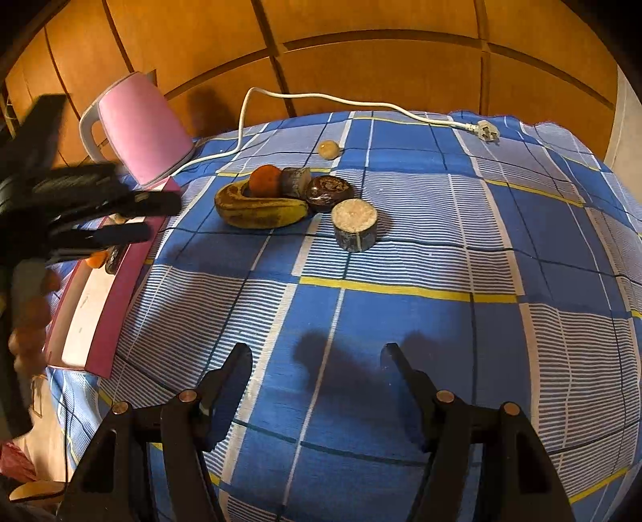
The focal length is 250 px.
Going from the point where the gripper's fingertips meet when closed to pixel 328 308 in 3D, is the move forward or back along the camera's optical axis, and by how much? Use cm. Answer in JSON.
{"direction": "forward", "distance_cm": 3.5}

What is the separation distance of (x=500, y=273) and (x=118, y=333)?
340mm

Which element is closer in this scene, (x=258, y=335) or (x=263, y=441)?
(x=263, y=441)

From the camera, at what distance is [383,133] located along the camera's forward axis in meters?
0.297

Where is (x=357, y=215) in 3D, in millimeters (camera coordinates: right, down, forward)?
(31, -49, 178)

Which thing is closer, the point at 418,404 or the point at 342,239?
the point at 418,404

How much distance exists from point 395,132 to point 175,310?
35.3 centimetres

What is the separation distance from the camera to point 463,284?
0.153 m

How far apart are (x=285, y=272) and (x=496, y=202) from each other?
0.709ft

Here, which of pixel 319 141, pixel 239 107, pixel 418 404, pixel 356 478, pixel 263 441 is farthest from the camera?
pixel 239 107

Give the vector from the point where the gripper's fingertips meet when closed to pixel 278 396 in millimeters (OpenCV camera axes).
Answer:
(-23, 32, 4)

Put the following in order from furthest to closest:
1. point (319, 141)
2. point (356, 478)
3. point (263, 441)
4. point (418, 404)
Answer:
point (319, 141) > point (263, 441) > point (356, 478) > point (418, 404)

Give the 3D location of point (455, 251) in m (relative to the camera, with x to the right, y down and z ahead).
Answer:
(0.109, -0.022, 0.170)

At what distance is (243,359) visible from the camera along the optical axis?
0.101 meters

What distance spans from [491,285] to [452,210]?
0.086m

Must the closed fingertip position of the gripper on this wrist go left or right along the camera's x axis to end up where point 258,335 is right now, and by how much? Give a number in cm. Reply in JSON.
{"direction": "left", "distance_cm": 4.0}

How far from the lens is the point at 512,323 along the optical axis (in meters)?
0.124

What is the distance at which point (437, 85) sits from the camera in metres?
0.297

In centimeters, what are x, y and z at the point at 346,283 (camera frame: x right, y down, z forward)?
(2.1, 0.2, 17.4)

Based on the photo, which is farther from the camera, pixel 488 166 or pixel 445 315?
pixel 488 166

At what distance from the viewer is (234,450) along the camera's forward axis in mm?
116

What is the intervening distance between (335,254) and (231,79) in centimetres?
47.1

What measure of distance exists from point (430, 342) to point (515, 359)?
0.200ft

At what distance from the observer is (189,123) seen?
46.1 cm

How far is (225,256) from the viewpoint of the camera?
0.708 feet

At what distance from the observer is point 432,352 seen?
13.2cm

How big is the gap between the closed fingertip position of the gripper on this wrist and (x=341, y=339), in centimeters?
2.5
